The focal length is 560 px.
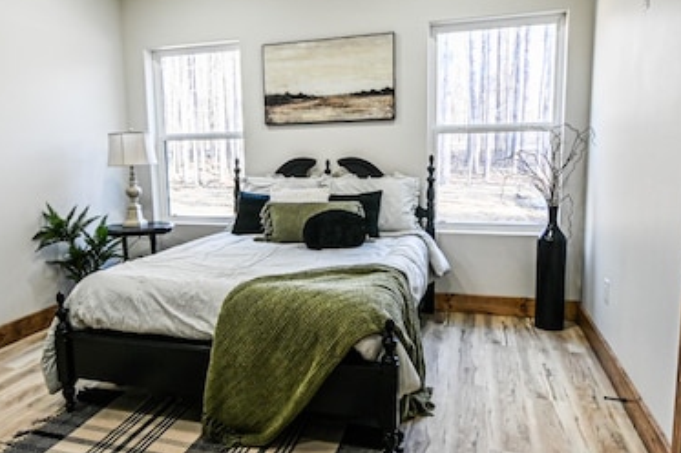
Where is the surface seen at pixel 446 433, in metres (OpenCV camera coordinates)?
(0.46, 0.92, 2.54)

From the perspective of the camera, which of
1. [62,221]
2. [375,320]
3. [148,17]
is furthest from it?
[148,17]

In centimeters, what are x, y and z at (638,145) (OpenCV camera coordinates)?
(140, -38, 282)

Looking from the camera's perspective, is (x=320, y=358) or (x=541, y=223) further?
(x=541, y=223)

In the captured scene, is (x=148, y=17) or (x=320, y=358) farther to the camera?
(x=148, y=17)

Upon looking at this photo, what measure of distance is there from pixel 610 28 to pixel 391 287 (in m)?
2.17

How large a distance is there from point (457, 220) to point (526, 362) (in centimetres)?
137

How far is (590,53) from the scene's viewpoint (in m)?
4.00

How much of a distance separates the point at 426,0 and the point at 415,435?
10.1ft

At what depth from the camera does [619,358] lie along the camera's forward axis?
303 cm

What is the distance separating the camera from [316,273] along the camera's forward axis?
106 inches

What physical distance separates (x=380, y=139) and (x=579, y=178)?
1.43m

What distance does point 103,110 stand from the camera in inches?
179

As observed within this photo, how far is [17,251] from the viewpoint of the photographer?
11.9 ft

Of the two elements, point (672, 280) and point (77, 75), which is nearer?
point (672, 280)

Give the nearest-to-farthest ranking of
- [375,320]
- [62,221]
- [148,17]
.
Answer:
[375,320] < [62,221] < [148,17]

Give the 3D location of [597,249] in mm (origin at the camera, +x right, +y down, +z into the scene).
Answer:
(1582, 144, 3662)

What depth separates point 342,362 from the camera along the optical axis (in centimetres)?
227

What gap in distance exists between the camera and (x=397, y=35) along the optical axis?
426 cm

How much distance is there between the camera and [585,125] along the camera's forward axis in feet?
13.4

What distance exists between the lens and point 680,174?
7.26ft

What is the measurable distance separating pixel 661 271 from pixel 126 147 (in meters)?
3.60

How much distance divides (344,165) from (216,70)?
57.0 inches
